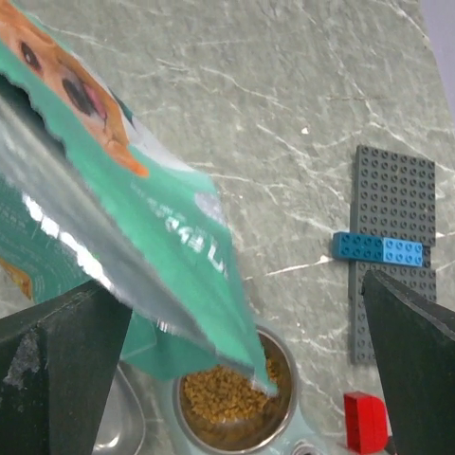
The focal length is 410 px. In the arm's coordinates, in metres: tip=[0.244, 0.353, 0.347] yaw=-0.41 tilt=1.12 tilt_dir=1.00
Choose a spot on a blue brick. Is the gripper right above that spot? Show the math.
Blue brick: pixel (401, 250)
Spot straight below the gripper: (162, 305)
Offset right in the image ≈ 0.303 m
Offset up in the image ≈ 0.075 m
Image right, in the arm's axes = (cos(yaw), sin(yaw)) = (cos(-0.41), sin(-0.41)) = (0.917, -0.399)
Image up, in the arm's axes = (-sin(yaw), cos(yaw)) = (0.399, 0.917)
Move = offset right × image right + offset up × image up = 0.303 × (0.917, -0.399) + 0.075 × (0.399, 0.917) = (0.308, -0.052) m
Goal = tip + move = (0.244, 0.353) + (0.308, -0.052) = (0.552, 0.301) m
Length of the move = √(0.308² + (-0.052)²) = 0.312 m
Lined up (within 0.02 m)? 0.312 ≥ 0.02, so no
